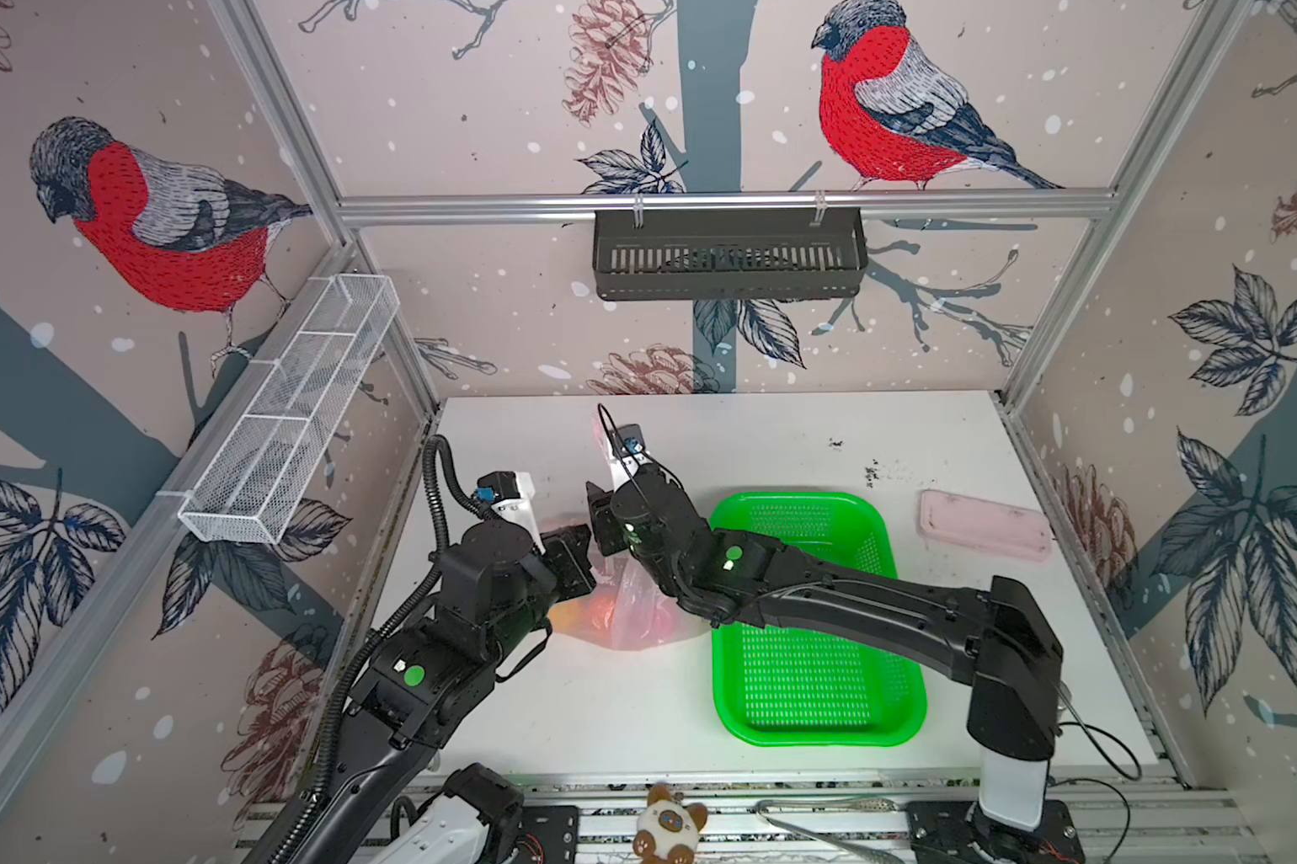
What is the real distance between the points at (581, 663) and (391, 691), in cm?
46.3
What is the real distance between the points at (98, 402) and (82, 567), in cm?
15.9
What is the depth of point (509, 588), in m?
0.503
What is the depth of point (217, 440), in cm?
69.7
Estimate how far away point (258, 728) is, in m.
0.794
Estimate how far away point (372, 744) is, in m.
0.443
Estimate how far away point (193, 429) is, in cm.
71.4
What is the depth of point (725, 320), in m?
1.173
